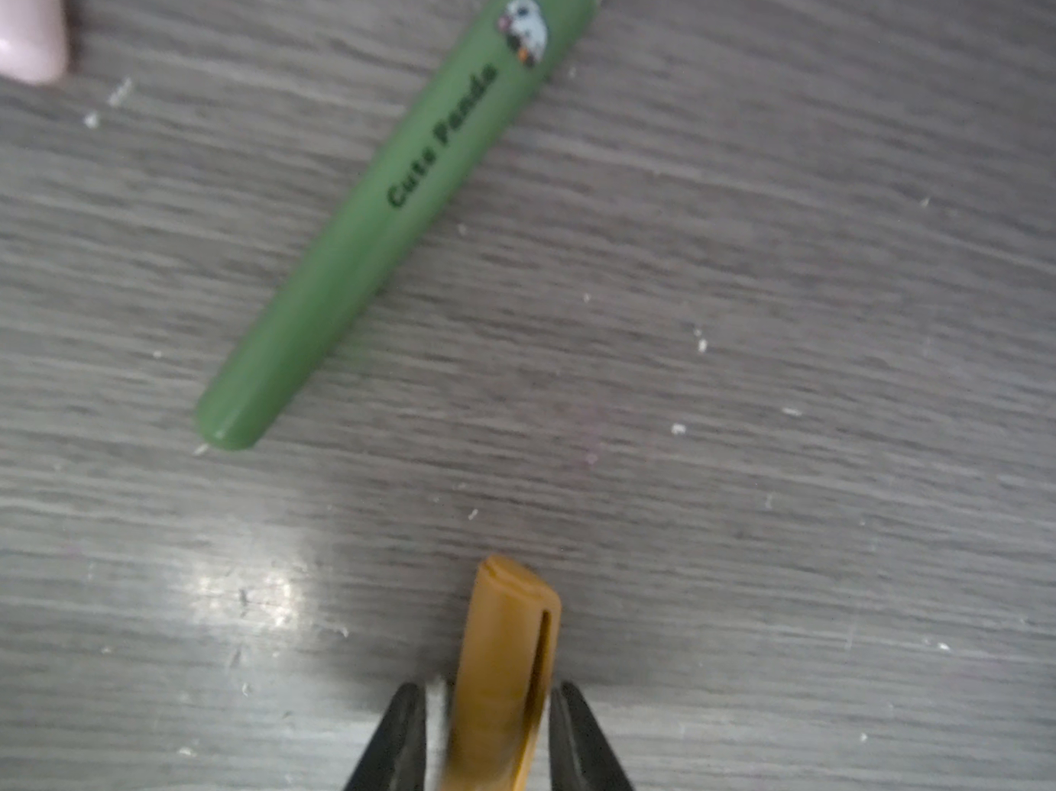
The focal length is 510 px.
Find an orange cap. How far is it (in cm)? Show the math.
Position in the image: (511, 634)
Edge pixels: (452, 708), (539, 724)
Span in the image = √((539 − 452)² + (724 − 708)²) = 88 px
Physical span ≈ 1.6 cm
Distance = focal length × physical span ÷ span in the image = 510 × 1.6 ÷ 88 = 9.3 cm
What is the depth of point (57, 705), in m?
0.092
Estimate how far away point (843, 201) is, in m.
0.085
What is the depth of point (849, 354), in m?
0.091
